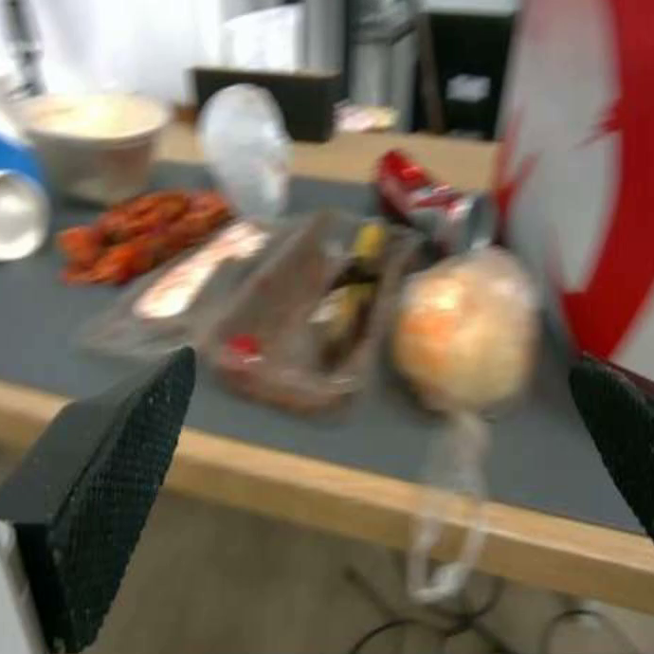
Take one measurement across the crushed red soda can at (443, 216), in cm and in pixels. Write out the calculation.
True size ≈ 12.0 cm
Endpoints: (376, 175), (486, 243)
Size in the image = sqrt((486 - 376)^2 + (243 - 175)^2) = 129 px
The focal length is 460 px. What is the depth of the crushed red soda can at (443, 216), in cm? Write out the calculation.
Depth = focal length * true size / size in the image = 460 * 12.0 / 129 = 42.8 cm
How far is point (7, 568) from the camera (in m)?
0.064
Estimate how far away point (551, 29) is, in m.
0.324
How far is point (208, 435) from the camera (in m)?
0.253
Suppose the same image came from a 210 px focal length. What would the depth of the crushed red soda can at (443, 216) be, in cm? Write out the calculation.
Depth = focal length * true size / size in the image = 210 * 12.0 / 129 = 19.5 cm
